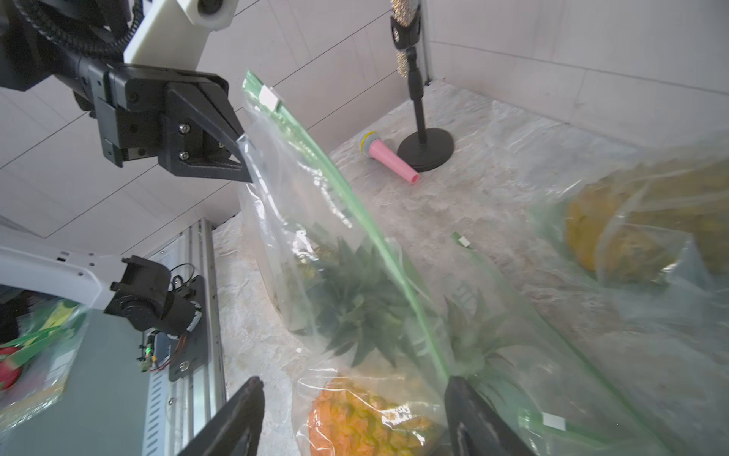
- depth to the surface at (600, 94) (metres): 0.380
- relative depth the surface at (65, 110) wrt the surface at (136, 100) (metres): 0.318
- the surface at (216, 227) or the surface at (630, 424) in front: surface at (630, 424)
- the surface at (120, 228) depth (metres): 0.659
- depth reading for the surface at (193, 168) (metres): 0.214
